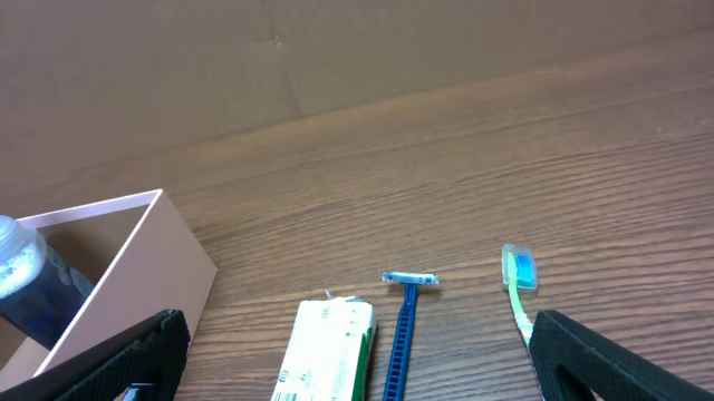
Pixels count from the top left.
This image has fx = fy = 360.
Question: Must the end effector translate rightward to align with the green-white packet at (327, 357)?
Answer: No.

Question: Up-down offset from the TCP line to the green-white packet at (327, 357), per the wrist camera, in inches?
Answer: down 4.7

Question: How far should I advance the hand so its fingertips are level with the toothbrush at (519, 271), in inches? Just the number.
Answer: 6.0

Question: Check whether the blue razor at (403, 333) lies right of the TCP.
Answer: Yes.

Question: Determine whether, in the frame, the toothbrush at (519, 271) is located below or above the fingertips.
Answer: Above.

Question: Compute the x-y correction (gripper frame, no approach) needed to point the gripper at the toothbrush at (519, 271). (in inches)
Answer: right 4.8, down 3.5

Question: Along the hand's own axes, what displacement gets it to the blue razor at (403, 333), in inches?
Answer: right 1.3, down 4.7, forward 4.7

